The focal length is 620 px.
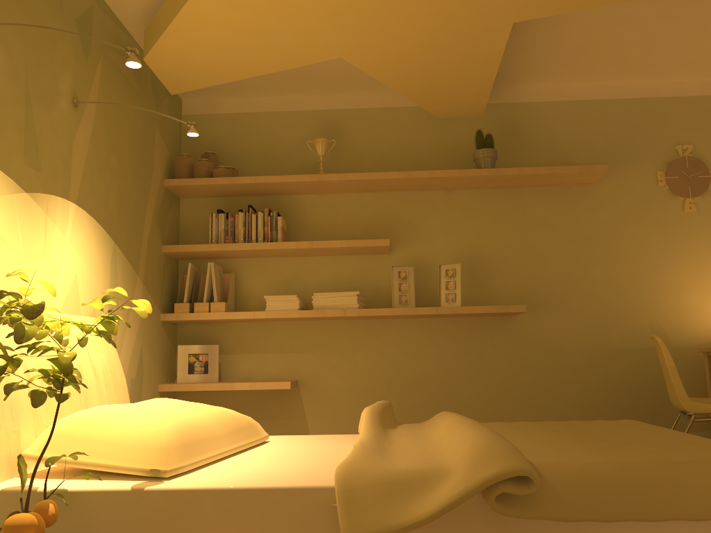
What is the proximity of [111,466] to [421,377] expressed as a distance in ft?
7.56

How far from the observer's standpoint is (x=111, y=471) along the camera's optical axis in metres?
1.68

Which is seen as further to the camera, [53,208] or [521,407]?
[521,407]

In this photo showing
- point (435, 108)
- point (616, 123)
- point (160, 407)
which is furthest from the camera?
point (616, 123)

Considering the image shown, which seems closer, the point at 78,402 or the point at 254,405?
the point at 78,402

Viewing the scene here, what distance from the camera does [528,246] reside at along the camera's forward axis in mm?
3811

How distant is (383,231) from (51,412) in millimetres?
2302

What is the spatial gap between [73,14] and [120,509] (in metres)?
2.07

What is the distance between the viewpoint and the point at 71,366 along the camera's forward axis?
1519mm

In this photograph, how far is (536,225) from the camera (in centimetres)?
383

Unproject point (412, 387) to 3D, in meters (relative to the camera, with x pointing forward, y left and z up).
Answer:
(3.72, -0.35, -0.73)

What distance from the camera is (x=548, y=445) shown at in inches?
74.0

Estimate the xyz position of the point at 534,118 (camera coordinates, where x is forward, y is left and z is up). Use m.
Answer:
(3.93, -1.14, 0.95)

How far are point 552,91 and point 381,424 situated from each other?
2.70m

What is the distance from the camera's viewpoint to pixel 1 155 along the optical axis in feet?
6.84

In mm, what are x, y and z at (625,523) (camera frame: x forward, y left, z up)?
(1505, -659, -629)

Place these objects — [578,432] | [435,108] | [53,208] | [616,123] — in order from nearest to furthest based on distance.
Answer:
[578,432] < [53,208] < [435,108] < [616,123]

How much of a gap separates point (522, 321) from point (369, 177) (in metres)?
1.28

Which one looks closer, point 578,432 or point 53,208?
point 578,432

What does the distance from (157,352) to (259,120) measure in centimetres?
161

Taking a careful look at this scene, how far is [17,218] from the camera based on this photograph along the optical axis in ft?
7.11

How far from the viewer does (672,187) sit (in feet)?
12.5

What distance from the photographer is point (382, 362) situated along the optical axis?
375 cm
